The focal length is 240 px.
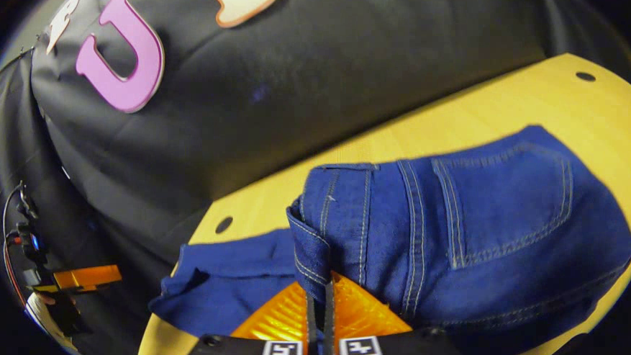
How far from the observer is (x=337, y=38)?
306 millimetres

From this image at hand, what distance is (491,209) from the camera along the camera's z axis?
0.482ft

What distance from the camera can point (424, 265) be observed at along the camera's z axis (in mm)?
128

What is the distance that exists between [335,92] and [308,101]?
0.05 m

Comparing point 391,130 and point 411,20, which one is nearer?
point 411,20

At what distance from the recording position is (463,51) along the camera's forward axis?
292 mm

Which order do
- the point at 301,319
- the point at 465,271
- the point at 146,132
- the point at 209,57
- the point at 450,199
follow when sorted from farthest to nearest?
the point at 146,132 → the point at 209,57 → the point at 450,199 → the point at 465,271 → the point at 301,319

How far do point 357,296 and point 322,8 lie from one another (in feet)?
1.35

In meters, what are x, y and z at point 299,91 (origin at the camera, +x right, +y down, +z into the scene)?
(-0.028, -0.169, 0.374)

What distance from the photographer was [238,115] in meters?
0.40

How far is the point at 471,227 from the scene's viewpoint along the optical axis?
0.467ft

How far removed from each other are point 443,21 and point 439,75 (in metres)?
0.12

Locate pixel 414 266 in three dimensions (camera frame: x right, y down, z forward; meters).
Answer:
(0.064, 0.066, 0.129)

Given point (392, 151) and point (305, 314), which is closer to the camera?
point (305, 314)

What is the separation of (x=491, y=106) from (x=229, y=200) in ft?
2.01

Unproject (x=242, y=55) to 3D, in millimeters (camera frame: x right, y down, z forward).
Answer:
(-124, -232, 323)

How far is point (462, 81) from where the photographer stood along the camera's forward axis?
1.099 feet

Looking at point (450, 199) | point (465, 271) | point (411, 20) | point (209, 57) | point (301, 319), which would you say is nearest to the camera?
point (301, 319)

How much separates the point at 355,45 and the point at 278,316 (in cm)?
39.6

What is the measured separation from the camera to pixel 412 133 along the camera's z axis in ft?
1.17

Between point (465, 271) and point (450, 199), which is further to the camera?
point (450, 199)

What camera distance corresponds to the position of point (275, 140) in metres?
0.45

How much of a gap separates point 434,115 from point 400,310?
0.36 metres
